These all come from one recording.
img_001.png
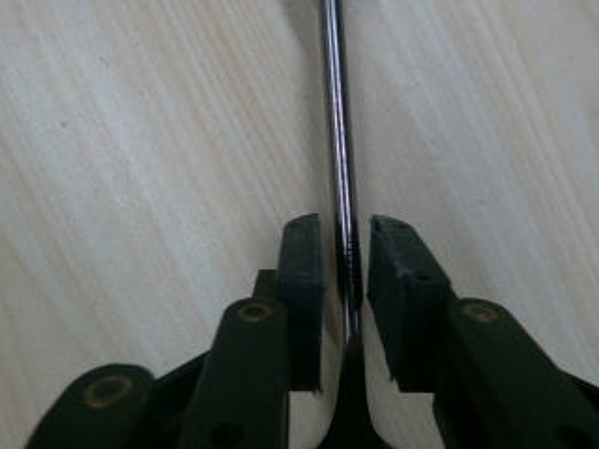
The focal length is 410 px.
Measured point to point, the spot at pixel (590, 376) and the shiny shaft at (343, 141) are 10 cm apart.
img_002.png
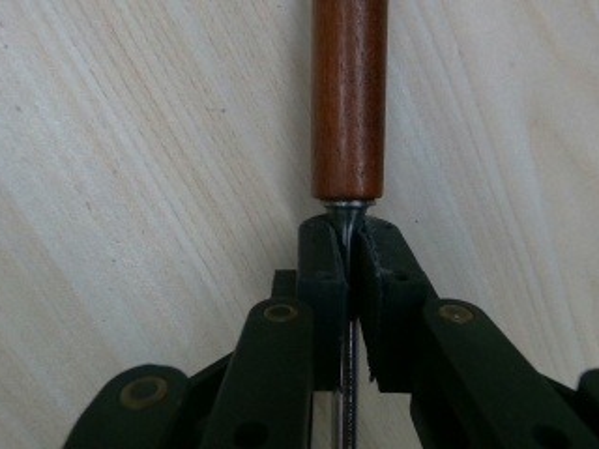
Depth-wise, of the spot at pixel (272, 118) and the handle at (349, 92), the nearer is the handle at (349, 92).
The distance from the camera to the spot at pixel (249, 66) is 10 cm.
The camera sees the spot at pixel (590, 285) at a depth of 13 cm.
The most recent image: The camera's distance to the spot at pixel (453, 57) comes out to 11 cm.
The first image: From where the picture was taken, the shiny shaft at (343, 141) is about 12 cm away.
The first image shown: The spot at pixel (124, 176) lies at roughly 12 cm from the camera.
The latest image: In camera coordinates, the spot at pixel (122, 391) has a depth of 6 cm.
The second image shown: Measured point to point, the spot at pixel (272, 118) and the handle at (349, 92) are 3 cm apart.
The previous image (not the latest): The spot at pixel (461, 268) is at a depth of 12 cm.
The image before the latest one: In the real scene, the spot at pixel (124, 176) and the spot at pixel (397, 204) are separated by 8 cm, point to point.
